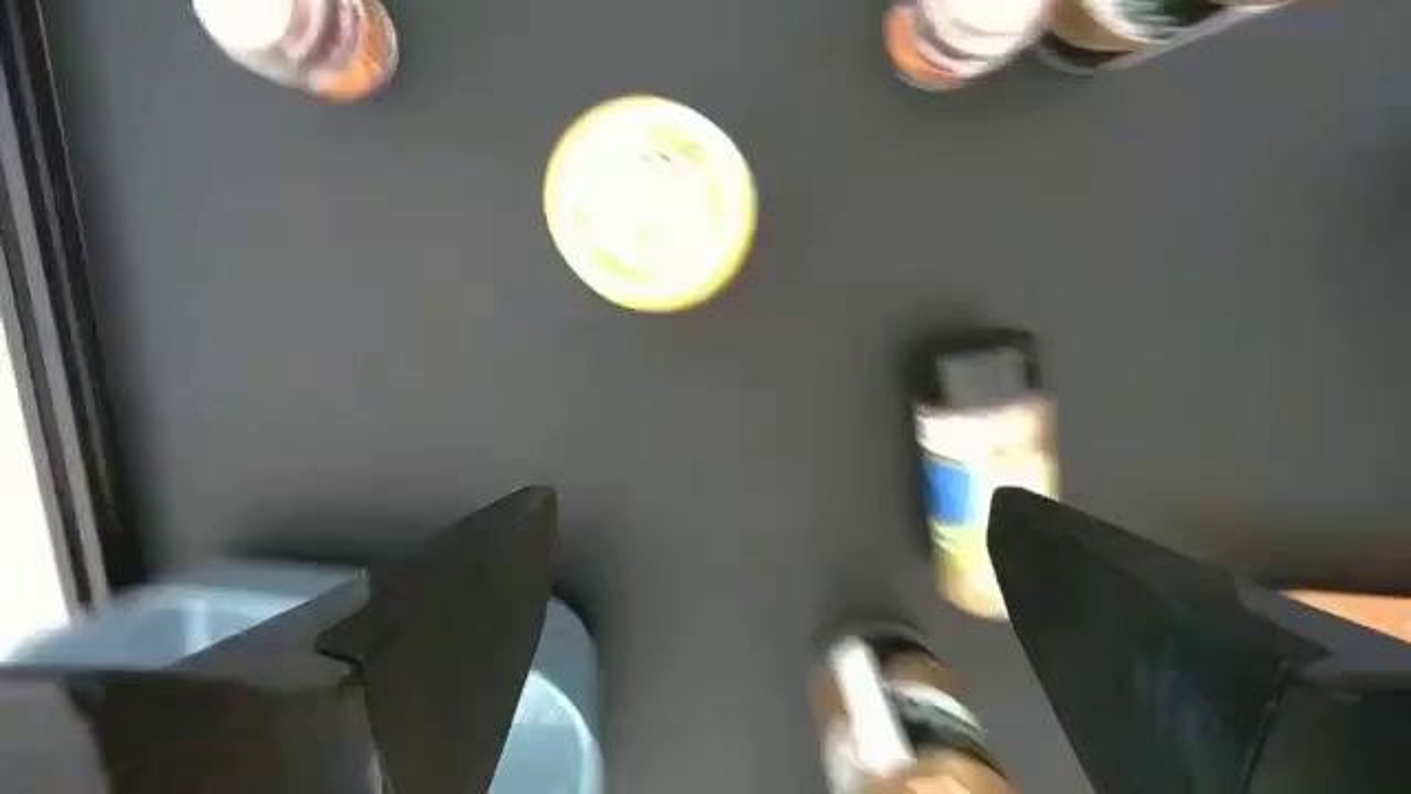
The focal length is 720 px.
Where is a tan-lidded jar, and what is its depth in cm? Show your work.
Location: (311, 43)
Endpoints: (223, 50), (397, 50)
Span in pixels = 397 - 223 = 174 px
Actual span: about 5.7 cm
Distance = focal length * actual span / span in pixels = 720 * 5.7 / 174 = 23.6 cm
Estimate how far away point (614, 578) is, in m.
0.319
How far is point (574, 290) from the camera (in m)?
0.289
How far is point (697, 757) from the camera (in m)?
0.340
